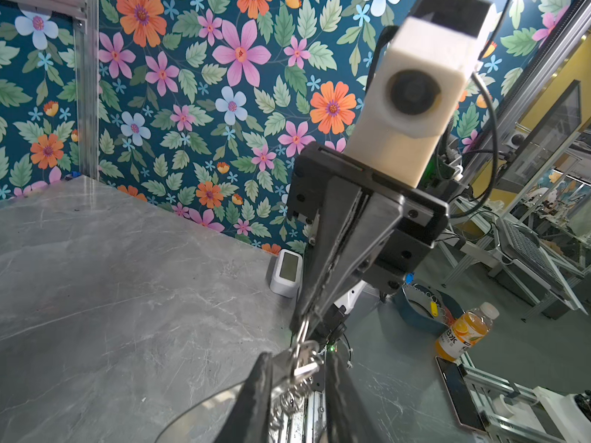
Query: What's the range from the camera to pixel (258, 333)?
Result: 56.4 centimetres
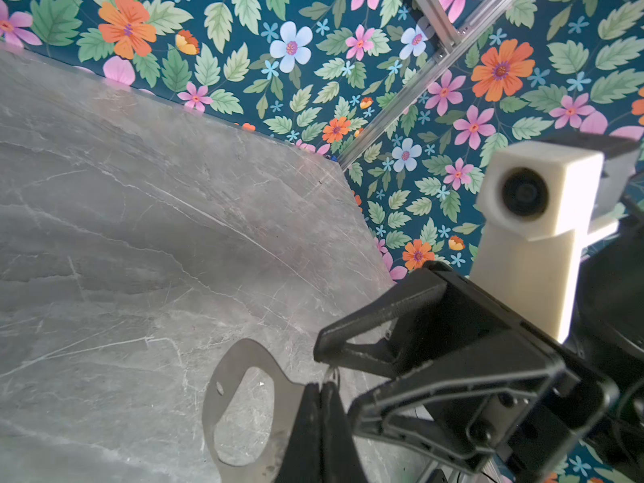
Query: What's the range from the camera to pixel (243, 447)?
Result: 30.9 centimetres
